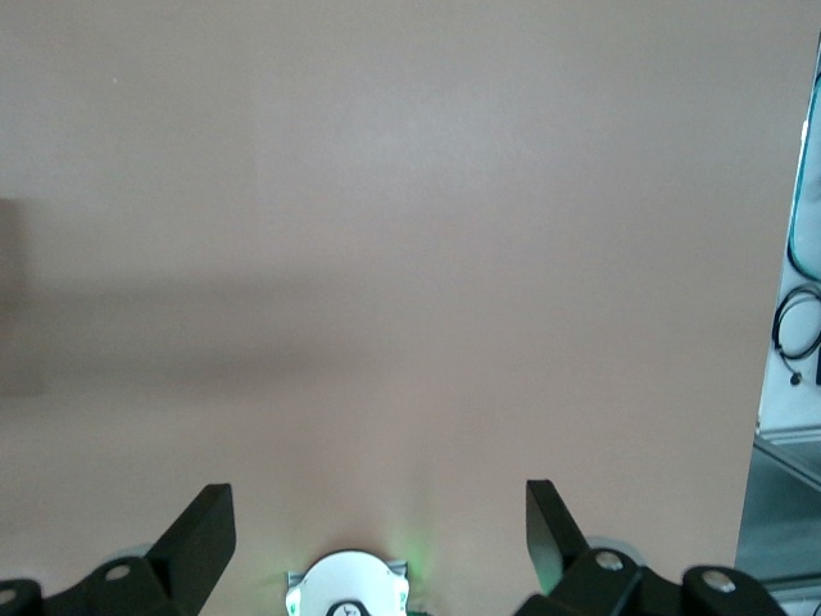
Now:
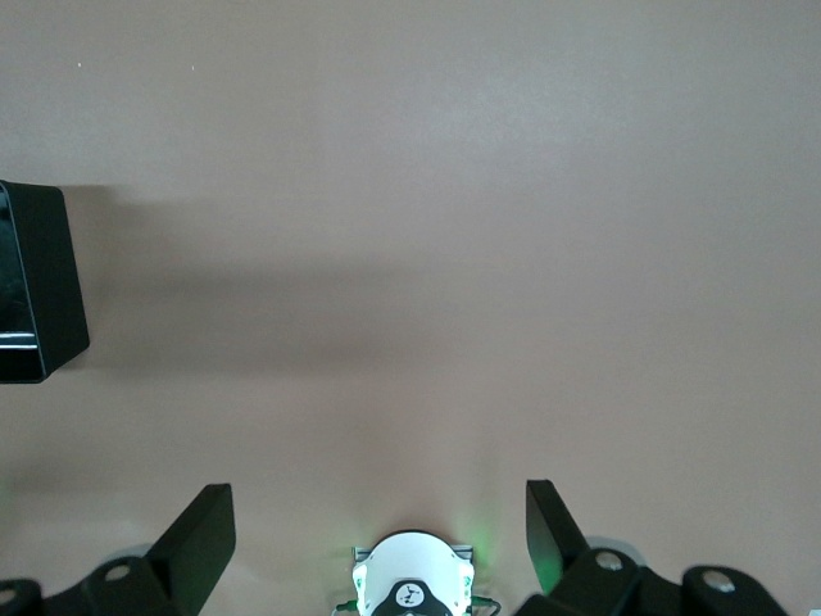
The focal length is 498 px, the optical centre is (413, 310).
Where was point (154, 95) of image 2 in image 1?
[71, 105]
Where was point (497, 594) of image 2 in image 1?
[431, 607]
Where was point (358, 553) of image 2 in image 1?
[291, 578]
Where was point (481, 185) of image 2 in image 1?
[412, 208]
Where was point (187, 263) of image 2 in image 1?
[107, 282]
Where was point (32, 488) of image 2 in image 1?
out of view
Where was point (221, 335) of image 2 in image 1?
[143, 357]
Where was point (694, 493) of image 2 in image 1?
[610, 496]
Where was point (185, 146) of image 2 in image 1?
[105, 160]
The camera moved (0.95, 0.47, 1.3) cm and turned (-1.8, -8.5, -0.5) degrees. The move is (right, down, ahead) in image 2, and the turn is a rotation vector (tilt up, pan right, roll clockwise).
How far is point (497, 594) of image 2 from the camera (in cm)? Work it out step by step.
In image 1: (431, 607)
Lens distortion: small
Without the rotation = (431, 607) rotated by (1.8, 8.5, 0.5) degrees = (502, 591)
Shift in x = 502 − 497 = 5 px, too small to triangulate
Depth by eye ≈ 79.0 cm
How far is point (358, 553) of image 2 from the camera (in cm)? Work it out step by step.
In image 1: (291, 578)
Lens distortion: small
Without the rotation = (291, 578) rotated by (1.8, 8.5, 0.5) degrees = (366, 551)
Shift in x = 366 − 358 = 8 px, too small to triangulate
Depth by eye ≈ 77.5 cm
